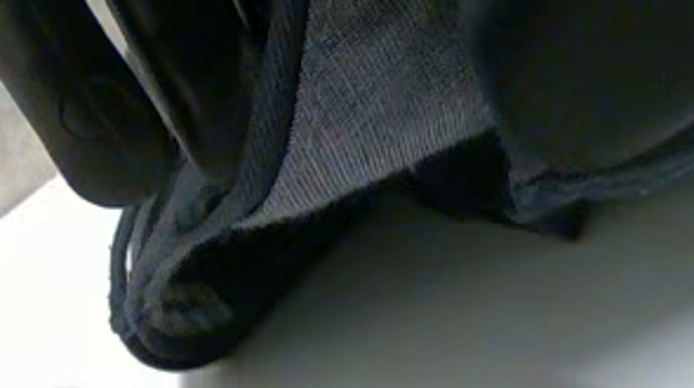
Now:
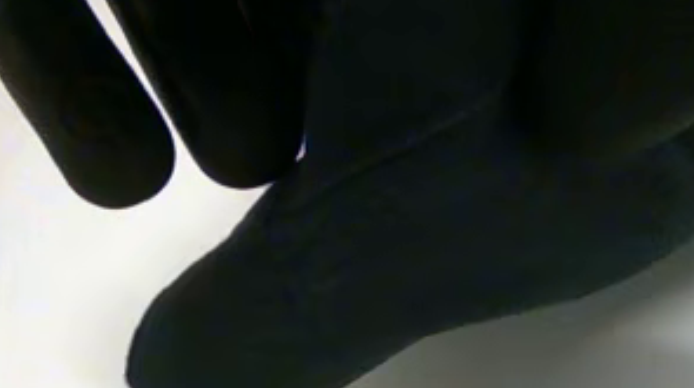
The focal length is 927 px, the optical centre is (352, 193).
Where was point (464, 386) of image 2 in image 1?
[418, 345]
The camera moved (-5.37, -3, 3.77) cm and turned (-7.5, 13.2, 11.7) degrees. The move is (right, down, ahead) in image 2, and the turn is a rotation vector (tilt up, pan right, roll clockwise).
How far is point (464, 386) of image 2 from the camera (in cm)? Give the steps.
Match in image 1: (418, 345)
Lens distortion: small
Corrected for the turn = (418, 345) rotated by (7.5, -13.2, -11.7) degrees = (222, 229)
Shift in x = 222 - 464 = -242 px
Pixels from centre = 222 - 352 = -130 px
Depth = (focal length · move right - pixels from centre · move ahead) / shift = (927 · (-5.37) - (-130) · 3.77) / (-242) = (-4977.99 - (-490.1)) / (-242) = -4487.89 / (-242) = 18.5 cm
